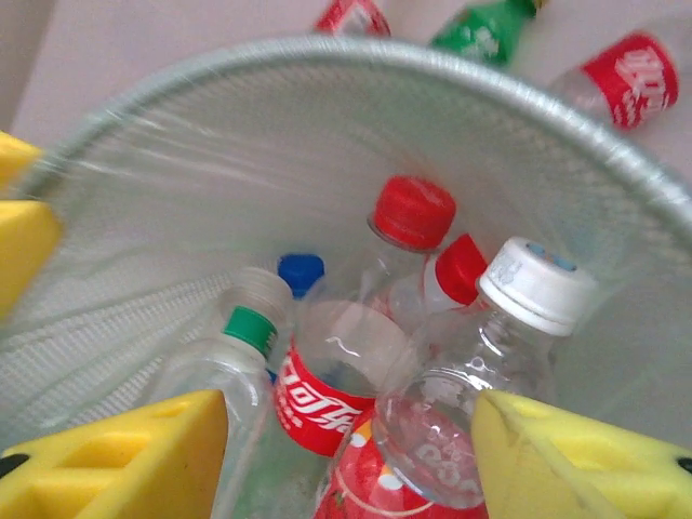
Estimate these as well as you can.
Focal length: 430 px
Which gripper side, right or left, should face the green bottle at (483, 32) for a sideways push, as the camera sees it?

right

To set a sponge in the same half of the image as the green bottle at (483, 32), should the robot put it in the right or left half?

right

